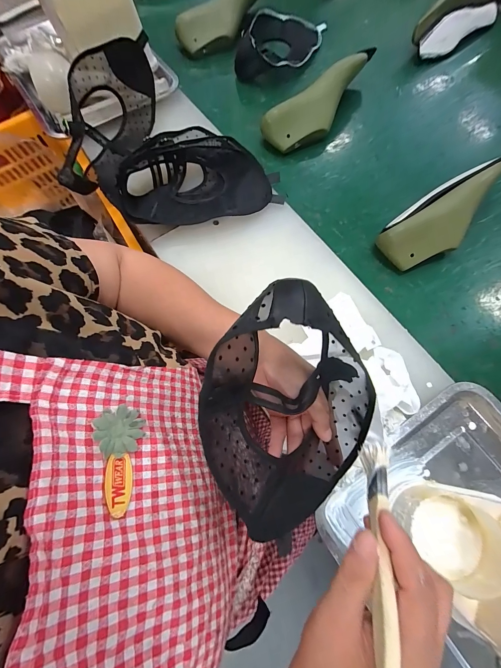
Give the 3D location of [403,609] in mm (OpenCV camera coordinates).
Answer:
(88, 161, 159)

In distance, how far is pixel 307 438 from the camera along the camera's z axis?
12.07 inches

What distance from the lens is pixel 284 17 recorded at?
2.495 ft

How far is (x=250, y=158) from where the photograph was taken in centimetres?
54.5

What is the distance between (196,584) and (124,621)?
5.2 centimetres

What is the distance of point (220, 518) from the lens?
0.843 ft

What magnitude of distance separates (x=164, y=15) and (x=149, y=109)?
599 mm

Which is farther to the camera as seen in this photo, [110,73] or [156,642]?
[110,73]

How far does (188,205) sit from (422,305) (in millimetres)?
450

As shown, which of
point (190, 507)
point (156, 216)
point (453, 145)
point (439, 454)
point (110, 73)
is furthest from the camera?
point (453, 145)

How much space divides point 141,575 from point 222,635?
3.87 inches

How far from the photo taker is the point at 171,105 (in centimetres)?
62.2

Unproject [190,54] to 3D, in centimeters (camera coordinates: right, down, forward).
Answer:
(-16.0, -73.8, 76.6)

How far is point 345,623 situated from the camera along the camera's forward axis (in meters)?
0.168

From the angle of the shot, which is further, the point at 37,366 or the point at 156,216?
the point at 156,216

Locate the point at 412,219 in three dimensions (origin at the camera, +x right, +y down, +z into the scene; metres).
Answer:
(0.280, -0.197, 0.492)

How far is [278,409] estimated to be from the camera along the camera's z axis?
10.42 inches

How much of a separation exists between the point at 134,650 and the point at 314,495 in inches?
8.04

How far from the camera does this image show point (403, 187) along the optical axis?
0.586m

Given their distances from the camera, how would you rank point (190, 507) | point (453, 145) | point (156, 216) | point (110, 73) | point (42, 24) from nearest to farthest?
point (190, 507)
point (156, 216)
point (110, 73)
point (453, 145)
point (42, 24)

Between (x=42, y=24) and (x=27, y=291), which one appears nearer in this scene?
(x=27, y=291)

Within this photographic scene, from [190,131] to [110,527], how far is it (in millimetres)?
604

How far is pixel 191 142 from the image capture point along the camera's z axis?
0.506m
